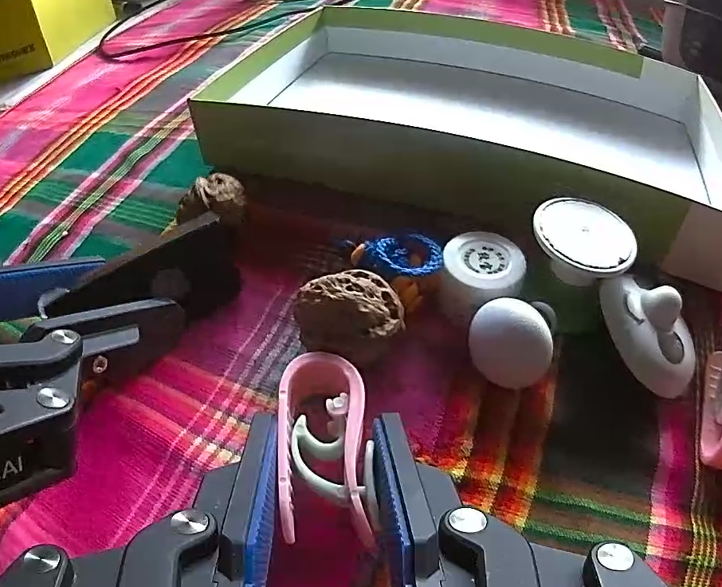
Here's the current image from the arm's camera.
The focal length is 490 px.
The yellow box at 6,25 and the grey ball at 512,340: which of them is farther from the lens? yellow box
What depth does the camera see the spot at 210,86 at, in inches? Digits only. 8.0
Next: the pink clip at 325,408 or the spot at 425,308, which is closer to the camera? pink clip at 325,408
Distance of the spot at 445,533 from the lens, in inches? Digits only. 3.0
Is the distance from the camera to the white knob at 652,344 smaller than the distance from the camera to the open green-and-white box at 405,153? Yes.
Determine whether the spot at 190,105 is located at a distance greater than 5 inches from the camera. Yes.
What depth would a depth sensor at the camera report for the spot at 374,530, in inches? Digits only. 4.1
